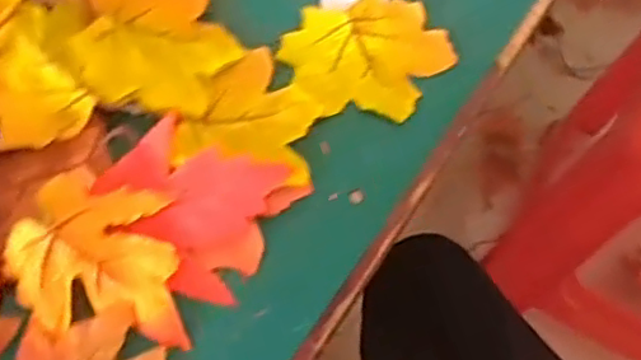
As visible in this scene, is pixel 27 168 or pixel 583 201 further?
pixel 583 201

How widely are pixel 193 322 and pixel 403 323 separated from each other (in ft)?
1.218

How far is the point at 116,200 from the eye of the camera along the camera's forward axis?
1.181 ft

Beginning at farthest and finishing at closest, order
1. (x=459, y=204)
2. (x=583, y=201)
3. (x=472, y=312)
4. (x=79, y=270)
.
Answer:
(x=459, y=204) → (x=583, y=201) → (x=472, y=312) → (x=79, y=270)

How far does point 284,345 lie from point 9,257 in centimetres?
13.1

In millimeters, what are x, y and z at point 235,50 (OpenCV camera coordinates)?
(-47, -73, 415)

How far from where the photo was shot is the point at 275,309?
35.6 cm

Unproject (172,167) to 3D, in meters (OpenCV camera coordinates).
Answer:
(-0.074, -0.006, 0.372)

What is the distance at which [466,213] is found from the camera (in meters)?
1.137

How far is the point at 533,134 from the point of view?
4.308 ft

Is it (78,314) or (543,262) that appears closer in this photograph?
(78,314)

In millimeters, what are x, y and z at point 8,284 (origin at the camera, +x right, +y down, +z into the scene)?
(-142, 47, 339)

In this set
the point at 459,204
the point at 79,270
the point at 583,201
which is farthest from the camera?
the point at 459,204

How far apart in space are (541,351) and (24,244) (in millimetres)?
449

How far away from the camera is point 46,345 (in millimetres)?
336

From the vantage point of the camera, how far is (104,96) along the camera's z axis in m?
0.373

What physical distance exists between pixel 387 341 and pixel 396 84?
34.8 centimetres

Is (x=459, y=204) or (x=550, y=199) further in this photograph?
(x=459, y=204)

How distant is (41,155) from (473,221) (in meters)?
0.864

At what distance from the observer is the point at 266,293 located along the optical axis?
0.359 meters

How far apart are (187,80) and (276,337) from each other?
0.474 ft

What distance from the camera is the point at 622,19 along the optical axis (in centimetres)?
131.3

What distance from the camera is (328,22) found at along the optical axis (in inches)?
16.90
